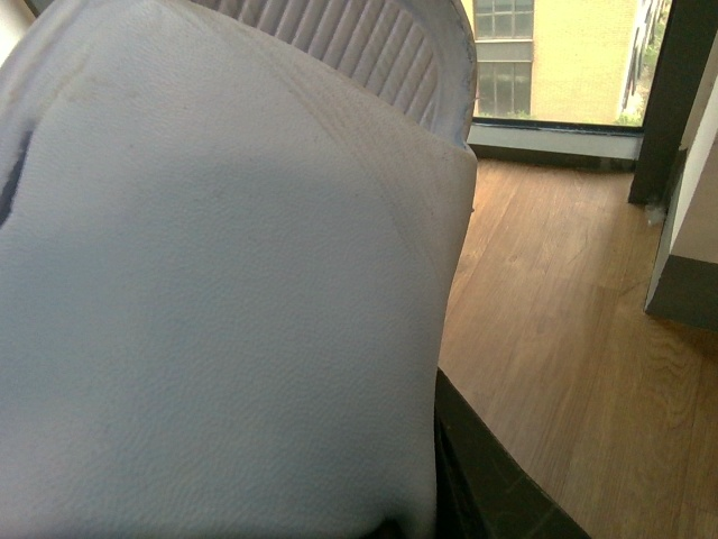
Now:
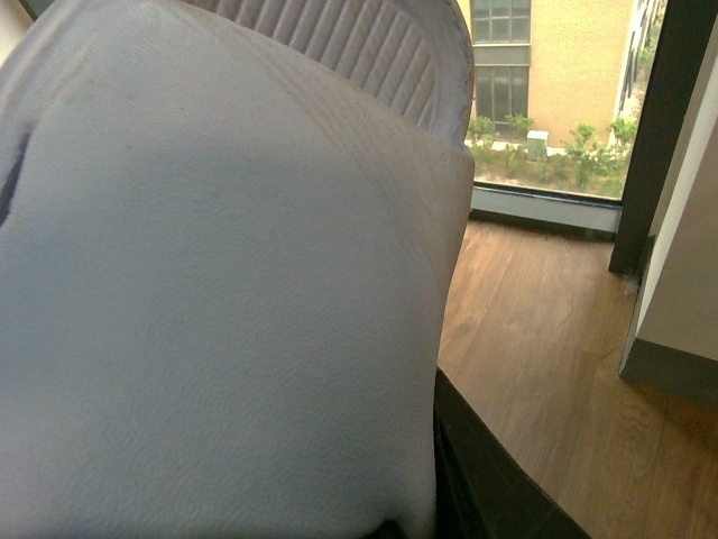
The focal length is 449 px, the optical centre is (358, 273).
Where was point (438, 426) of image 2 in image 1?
on the gripper
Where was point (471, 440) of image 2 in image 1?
on the gripper
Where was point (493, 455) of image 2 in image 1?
on the gripper
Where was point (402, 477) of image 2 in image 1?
on the gripper
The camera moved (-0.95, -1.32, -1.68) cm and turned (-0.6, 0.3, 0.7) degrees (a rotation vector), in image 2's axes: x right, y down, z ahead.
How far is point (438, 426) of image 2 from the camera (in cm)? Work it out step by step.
Match in image 1: it moves with the camera, so can't triangulate
Estimated depth ≈ 7.2 cm
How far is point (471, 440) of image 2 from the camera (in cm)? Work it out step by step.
Match in image 1: it moves with the camera, so can't triangulate
Estimated depth ≈ 7.1 cm
